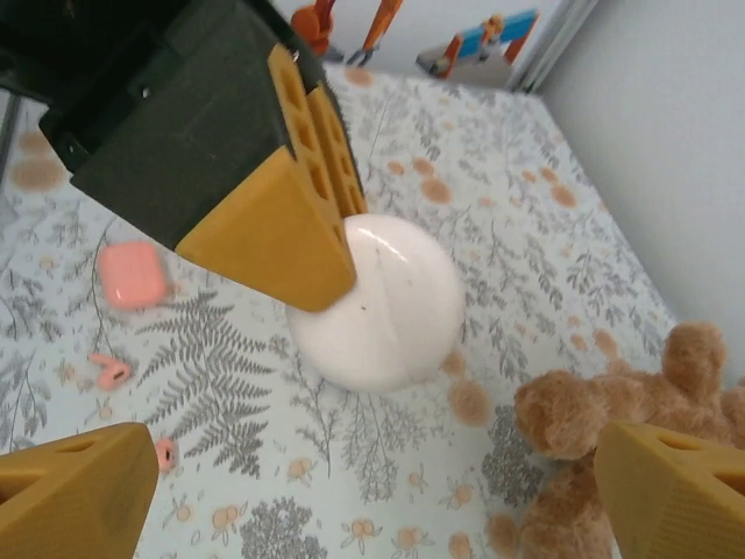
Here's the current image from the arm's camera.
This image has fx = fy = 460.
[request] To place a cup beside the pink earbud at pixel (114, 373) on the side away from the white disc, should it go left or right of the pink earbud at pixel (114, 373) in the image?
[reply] left
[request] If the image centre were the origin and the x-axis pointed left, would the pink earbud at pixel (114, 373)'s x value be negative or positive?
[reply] positive
